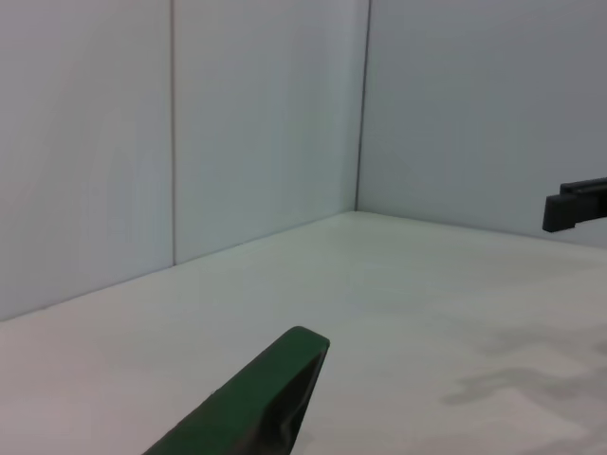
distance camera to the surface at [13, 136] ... 398 mm
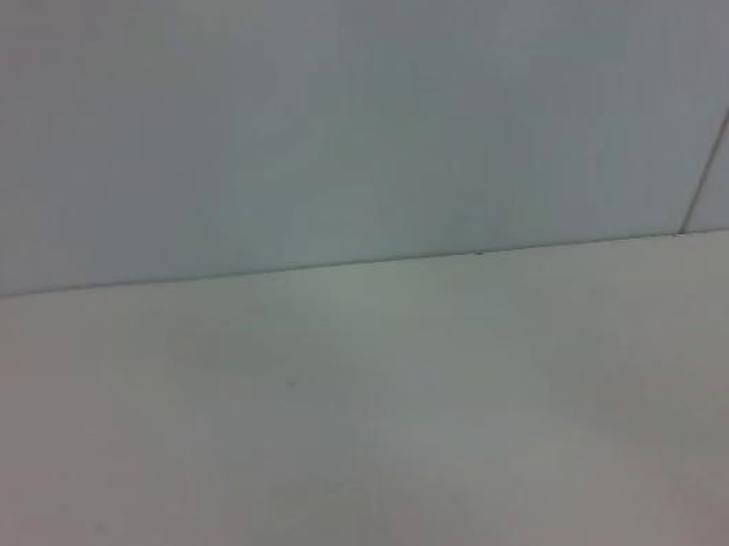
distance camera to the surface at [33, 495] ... 252 mm
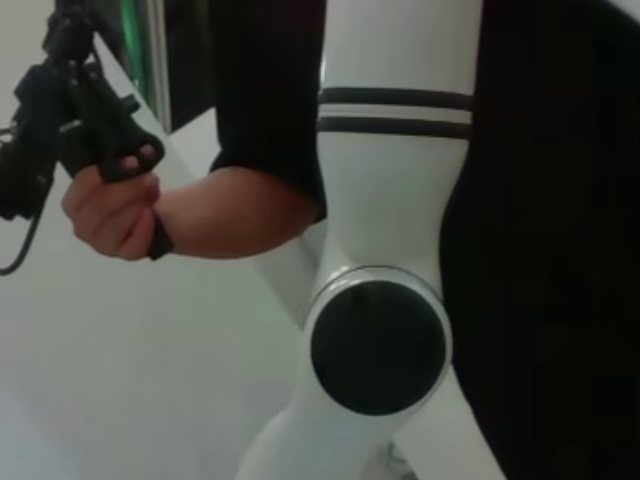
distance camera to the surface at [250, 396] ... 1807 mm
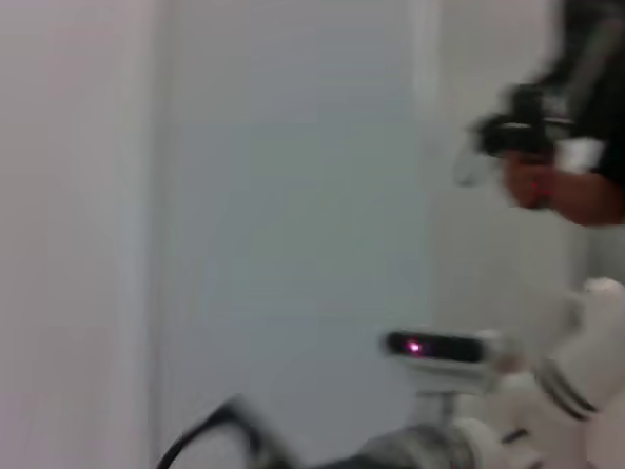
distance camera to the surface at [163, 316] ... 903 mm
